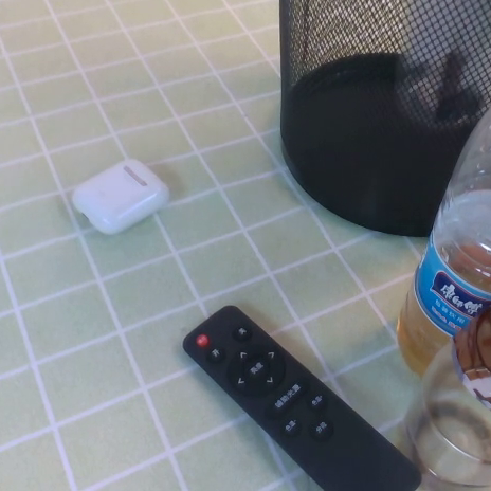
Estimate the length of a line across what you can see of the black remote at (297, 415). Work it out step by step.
Actual size ~ 3.8 cm
Opposite edges: (276, 440), (325, 385)
Size in the image = sqrt((325 - 276)**2 + (440 - 385)**2) = 74 px
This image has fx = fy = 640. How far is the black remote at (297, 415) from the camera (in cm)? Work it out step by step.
Depth = focal length * actual size / size in the image = 640 * 3.8 / 74 = 32.9 cm
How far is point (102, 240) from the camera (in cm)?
40.9
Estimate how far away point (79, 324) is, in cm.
37.2
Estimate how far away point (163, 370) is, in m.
0.359
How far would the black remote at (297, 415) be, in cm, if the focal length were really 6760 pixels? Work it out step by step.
Depth = focal length * actual size / size in the image = 6760 * 3.8 / 74 = 347.1 cm
